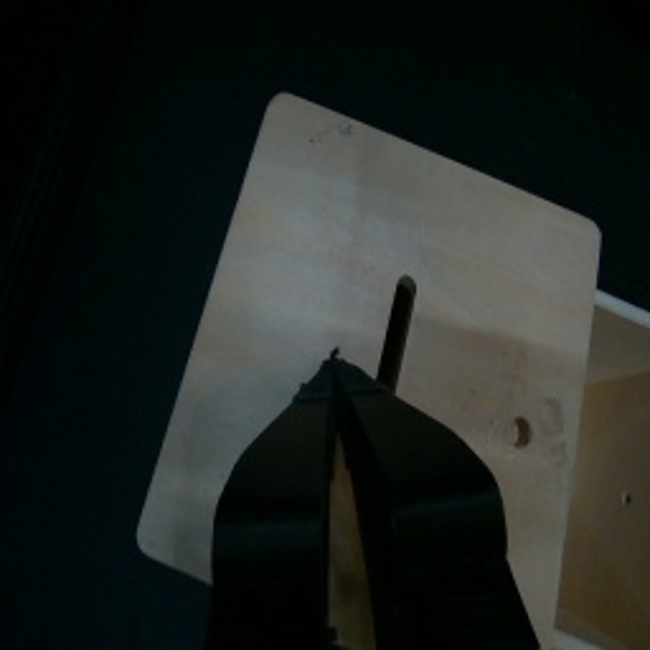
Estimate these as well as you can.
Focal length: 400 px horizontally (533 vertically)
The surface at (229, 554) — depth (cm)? 7.0 centimetres.
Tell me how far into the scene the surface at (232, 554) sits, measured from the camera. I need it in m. 0.070 metres.
